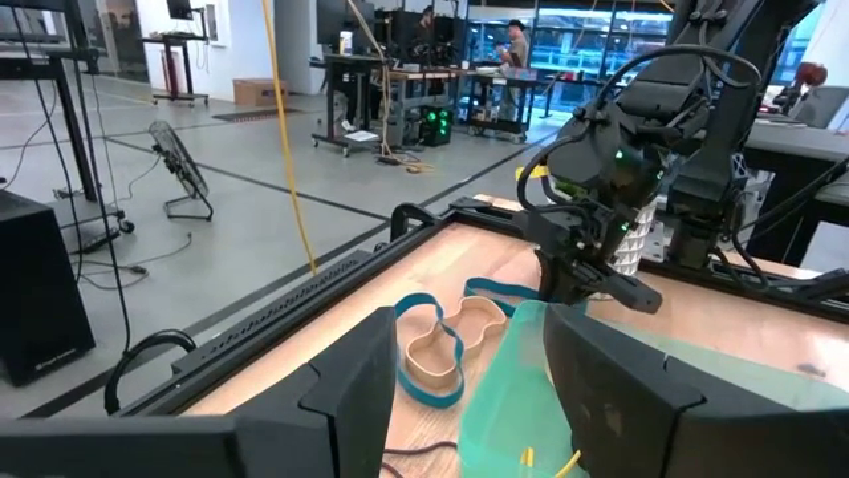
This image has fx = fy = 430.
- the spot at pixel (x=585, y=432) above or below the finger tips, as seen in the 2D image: below
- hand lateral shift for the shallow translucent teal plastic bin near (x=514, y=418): right 60 mm
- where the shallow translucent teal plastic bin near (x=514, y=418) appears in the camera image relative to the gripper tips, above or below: below
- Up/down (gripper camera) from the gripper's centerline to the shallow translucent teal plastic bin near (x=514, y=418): down
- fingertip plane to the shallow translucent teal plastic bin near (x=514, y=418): 185 mm
